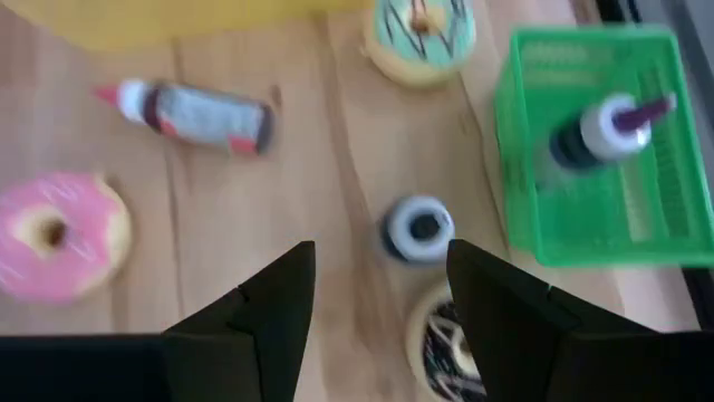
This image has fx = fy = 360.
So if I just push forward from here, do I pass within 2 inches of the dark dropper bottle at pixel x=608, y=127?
No
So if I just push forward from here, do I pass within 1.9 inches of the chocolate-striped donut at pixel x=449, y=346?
No
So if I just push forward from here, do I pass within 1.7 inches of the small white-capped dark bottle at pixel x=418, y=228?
Yes
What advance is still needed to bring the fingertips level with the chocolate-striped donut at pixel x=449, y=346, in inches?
3.0
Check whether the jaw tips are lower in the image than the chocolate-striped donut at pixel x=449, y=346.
No
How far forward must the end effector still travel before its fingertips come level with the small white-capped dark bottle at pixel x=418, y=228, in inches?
2.0
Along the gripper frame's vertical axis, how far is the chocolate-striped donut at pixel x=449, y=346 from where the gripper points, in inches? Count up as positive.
-4.2
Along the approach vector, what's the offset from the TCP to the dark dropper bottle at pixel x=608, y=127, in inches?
3.3
